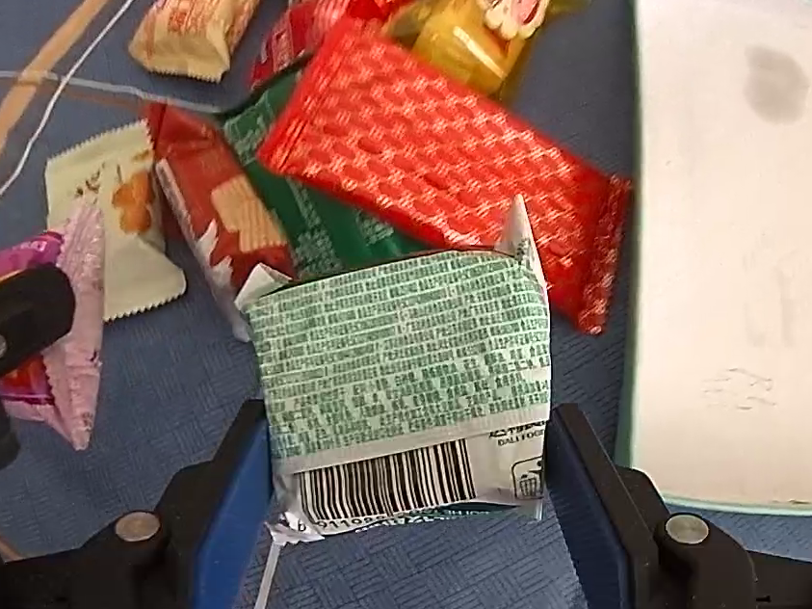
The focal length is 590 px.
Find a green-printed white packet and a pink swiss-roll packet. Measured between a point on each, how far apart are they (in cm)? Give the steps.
Green-printed white packet: pixel (402, 376), depth: about 10.9 cm
Pink swiss-roll packet: pixel (54, 388), depth: about 12.2 cm
Difference in the image plane: about 8.4 cm
Depth difference = 12.2 - 10.9 = 1.3 cm
Straight-line distance = sqrt(difference in the image plane^2 + depth difference^2) = sqrt(8.4^2 + 1.3^2) = 8.5 cm
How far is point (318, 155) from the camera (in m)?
0.170
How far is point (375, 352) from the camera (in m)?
0.112
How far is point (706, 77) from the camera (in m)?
0.226
